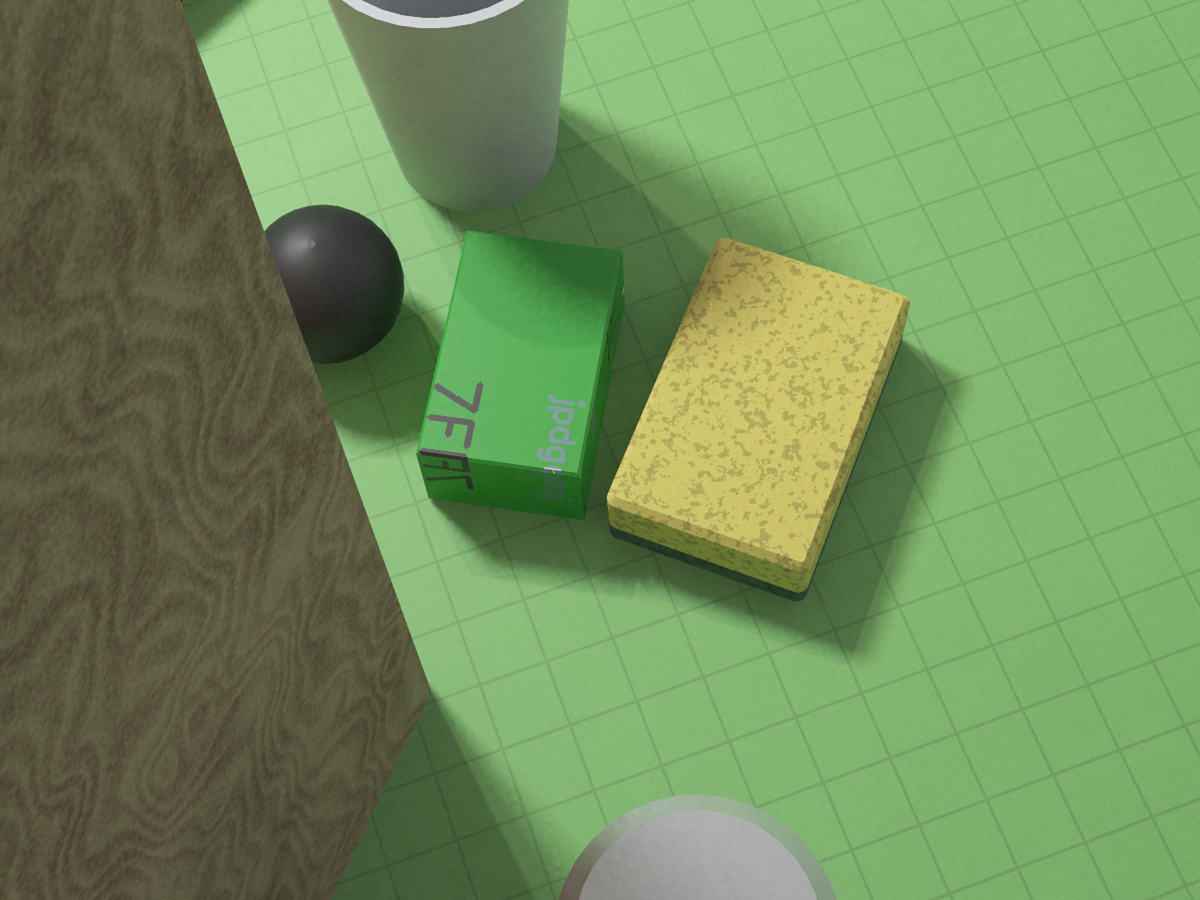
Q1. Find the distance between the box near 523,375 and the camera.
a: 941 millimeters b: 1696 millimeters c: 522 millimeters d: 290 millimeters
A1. c

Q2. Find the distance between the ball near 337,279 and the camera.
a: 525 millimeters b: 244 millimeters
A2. a

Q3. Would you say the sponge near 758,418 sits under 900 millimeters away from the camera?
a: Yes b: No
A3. a

